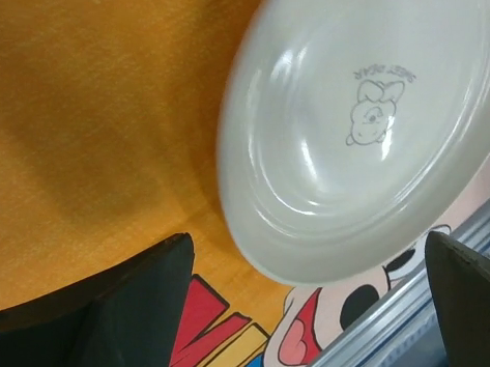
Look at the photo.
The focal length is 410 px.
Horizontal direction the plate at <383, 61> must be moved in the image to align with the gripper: left.
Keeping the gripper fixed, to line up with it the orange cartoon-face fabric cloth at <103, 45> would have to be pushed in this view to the right.
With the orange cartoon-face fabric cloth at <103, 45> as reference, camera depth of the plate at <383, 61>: farther.
